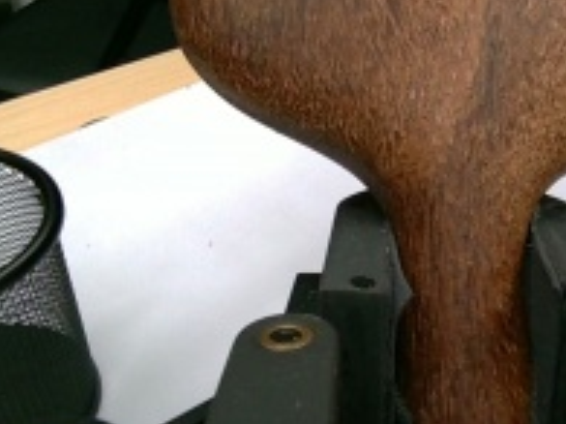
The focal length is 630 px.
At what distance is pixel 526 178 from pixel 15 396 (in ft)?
0.662

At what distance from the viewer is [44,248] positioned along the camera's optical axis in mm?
210

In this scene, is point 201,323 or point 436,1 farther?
point 201,323

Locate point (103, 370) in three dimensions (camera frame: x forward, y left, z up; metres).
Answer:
(0.291, 0.076, -0.069)

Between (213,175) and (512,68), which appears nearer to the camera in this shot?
(512,68)

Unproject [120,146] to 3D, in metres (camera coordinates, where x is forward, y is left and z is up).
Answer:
(0.427, 0.099, 0.040)

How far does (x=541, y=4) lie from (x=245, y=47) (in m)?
0.040

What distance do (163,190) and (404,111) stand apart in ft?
1.060

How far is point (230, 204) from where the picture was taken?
0.385m

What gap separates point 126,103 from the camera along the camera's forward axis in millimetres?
513

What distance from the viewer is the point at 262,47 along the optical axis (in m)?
0.085

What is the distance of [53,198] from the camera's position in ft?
0.740

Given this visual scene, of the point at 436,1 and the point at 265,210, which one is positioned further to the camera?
the point at 265,210

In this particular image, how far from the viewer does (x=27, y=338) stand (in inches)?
8.66

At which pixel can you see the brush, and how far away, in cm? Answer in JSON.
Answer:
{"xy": [433, 42], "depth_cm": 8.0}

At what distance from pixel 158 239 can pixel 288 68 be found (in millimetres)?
284

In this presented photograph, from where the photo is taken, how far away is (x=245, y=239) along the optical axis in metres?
0.361

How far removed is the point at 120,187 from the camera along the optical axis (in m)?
0.394
